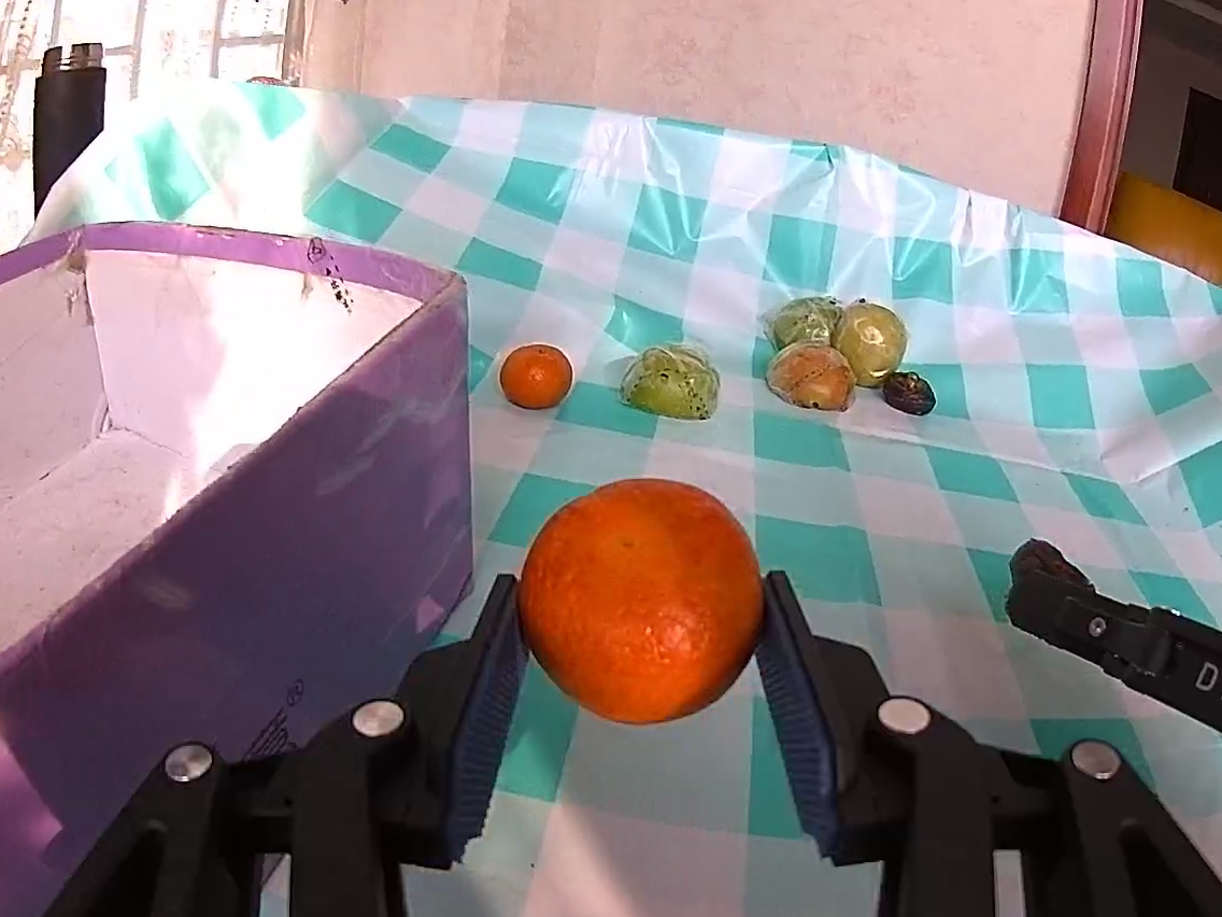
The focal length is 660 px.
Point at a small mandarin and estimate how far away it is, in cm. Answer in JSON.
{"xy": [536, 376], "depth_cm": 36.5}
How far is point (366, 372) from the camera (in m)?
0.136
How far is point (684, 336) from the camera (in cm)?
48.5
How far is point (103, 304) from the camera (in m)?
0.246
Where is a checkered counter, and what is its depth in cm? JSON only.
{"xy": [1025, 411], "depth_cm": 45.0}
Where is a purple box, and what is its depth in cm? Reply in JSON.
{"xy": [143, 583], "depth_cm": 7.7}
